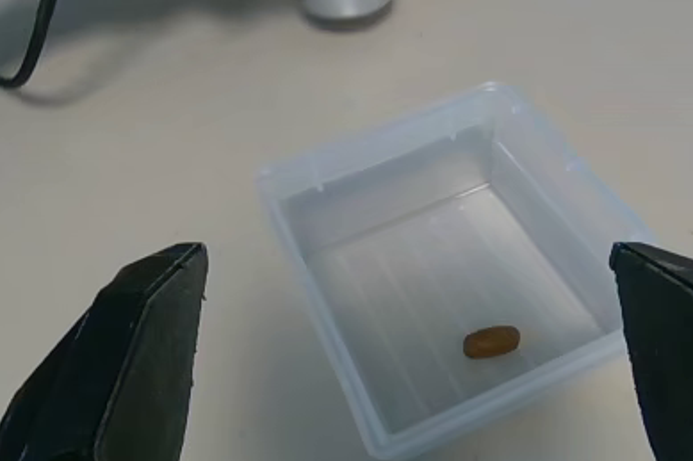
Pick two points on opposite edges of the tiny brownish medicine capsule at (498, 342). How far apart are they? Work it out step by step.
True span ≈ 1.9 cm
Endpoints: (464, 342), (519, 342)
Span in the image = 519 − 464 = 55 px
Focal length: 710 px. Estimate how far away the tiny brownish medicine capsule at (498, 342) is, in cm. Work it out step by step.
Distance from the camera = focal length × true span ÷ span in the image = 710 × 1.9 ÷ 55 = 24.5 cm
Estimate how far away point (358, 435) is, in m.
0.234
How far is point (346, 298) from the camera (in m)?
0.272
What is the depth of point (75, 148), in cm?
35.5
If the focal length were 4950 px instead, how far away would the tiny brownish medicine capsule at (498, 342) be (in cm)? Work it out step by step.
Distance from the camera = focal length × true span ÷ span in the image = 4950 × 1.9 ÷ 55 = 171.0 cm
